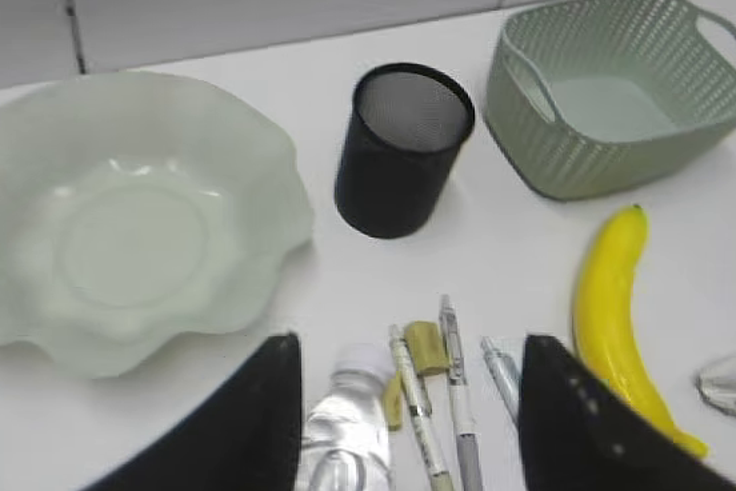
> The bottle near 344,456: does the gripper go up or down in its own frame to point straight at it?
Down.
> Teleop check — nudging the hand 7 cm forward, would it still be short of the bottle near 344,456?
Yes.
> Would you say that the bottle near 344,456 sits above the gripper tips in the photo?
No.
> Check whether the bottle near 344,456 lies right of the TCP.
No.
